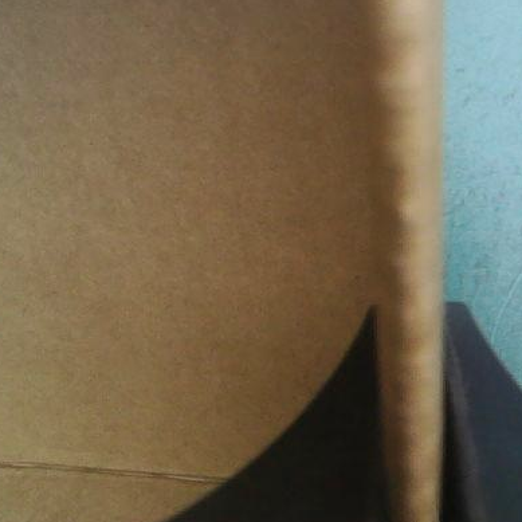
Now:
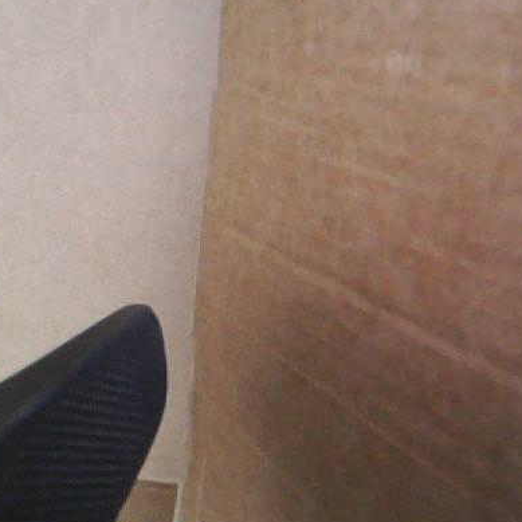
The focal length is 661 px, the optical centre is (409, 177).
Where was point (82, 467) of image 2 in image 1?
on the gripper
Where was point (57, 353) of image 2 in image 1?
on the gripper
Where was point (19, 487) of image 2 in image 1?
on the gripper
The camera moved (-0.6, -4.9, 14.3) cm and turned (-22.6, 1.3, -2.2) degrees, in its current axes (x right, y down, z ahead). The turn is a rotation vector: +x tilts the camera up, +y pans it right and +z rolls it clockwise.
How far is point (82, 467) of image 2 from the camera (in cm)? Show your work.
Match in image 1: it moves with the camera, so can't triangulate
Depth by eye ≈ 9.6 cm
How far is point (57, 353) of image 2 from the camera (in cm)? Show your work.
Match in image 1: it moves with the camera, so can't triangulate
Depth by eye ≈ 9.9 cm
